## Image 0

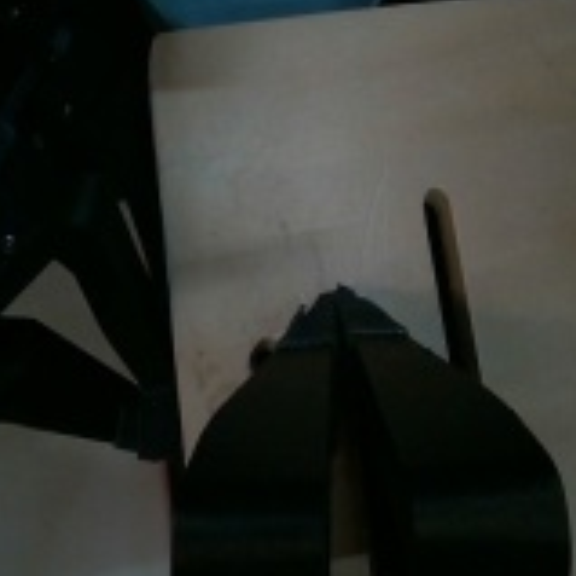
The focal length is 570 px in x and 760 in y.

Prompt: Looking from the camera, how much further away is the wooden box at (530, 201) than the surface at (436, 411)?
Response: 69 mm

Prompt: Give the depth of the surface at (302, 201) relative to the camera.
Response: 147 mm

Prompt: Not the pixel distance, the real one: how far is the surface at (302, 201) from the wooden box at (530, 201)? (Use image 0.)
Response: 65 mm

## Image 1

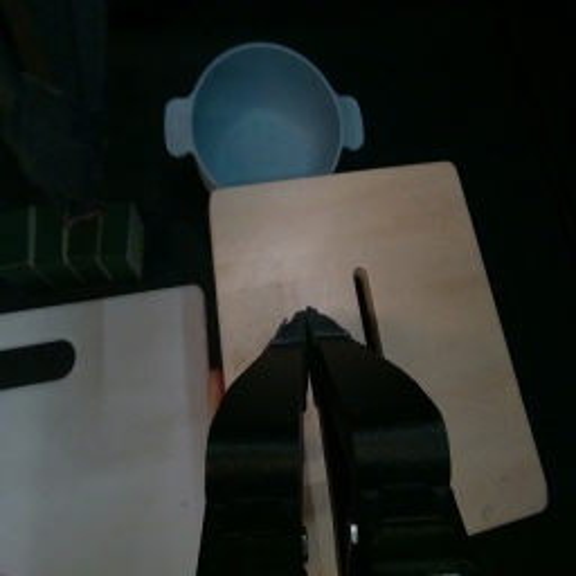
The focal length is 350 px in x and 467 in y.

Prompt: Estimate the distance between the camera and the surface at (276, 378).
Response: 90 mm

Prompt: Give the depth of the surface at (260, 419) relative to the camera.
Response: 77 mm

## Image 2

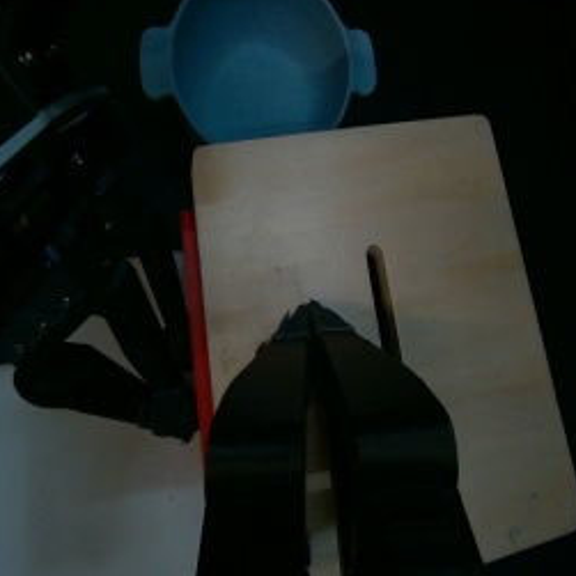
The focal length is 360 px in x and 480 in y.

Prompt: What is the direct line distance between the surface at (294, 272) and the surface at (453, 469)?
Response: 87 mm

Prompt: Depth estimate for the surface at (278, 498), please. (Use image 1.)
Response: 72 mm

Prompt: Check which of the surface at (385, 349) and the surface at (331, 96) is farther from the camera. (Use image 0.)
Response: The surface at (331, 96)

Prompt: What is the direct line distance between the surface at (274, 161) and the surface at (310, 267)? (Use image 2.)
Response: 38 mm

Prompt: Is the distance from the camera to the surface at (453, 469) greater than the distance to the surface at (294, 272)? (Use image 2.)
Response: No

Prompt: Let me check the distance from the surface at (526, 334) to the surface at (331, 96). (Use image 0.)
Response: 71 mm

